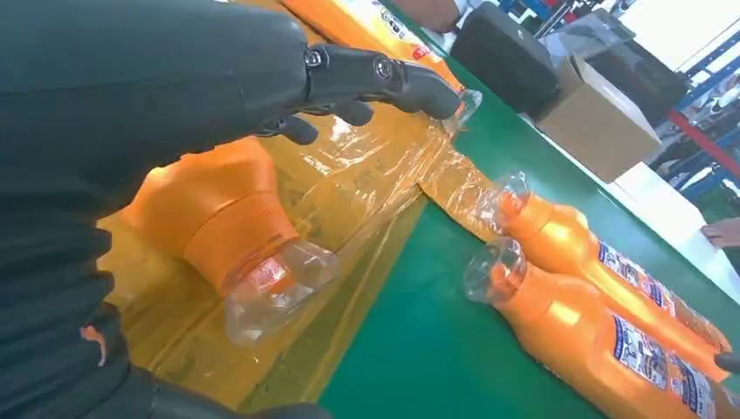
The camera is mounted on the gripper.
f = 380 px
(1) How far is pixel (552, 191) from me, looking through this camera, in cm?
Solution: 58.4cm
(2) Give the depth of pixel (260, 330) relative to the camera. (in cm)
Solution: 18.3cm
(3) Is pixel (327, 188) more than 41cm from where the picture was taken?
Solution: no
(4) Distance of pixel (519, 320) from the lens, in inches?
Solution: 11.9in
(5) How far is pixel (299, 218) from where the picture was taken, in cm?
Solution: 27.7cm
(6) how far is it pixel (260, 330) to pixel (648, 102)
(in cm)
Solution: 172.1cm
